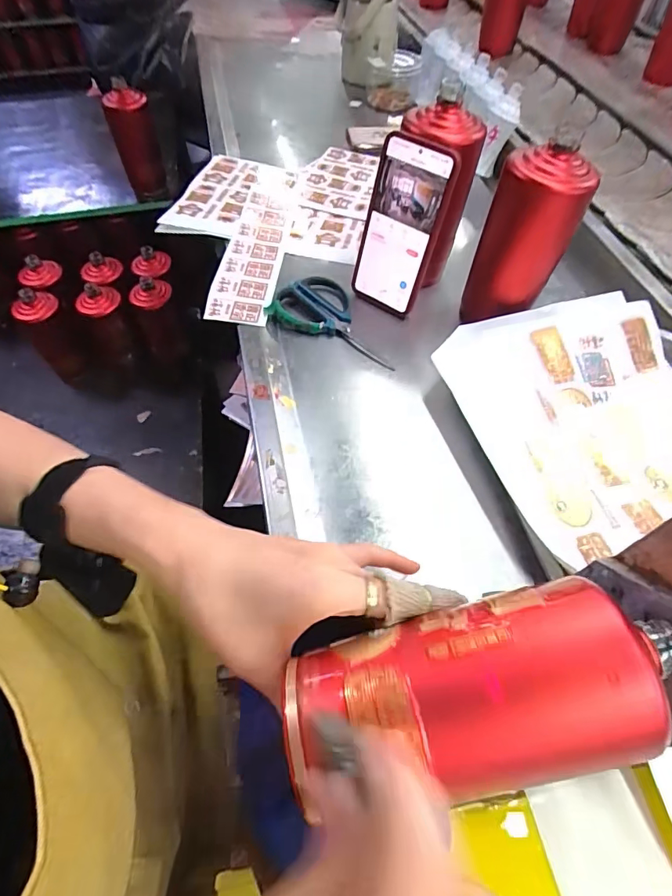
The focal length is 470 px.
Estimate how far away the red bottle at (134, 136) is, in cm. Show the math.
Edge pixels: (119, 86), (149, 201)
Actual span across the line of sight ≈ 23.1 cm
Span in pixels = √((149 − 119)² + (201 − 86)²) = 119 px
Distance from the camera = focal length × actual span ÷ span in pixels = 470 × 23.1 ÷ 119 = 91.2 cm
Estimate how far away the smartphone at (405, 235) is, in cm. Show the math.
Edge pixels: (427, 141), (375, 305)
Actual span across the line of sight ≈ 18.5 cm
Span in pixels = √((427 − 375)² + (305 − 141)²) = 172 px
Distance from the camera = focal length × actual span ÷ span in pixels = 470 × 18.5 ÷ 172 = 50.6 cm
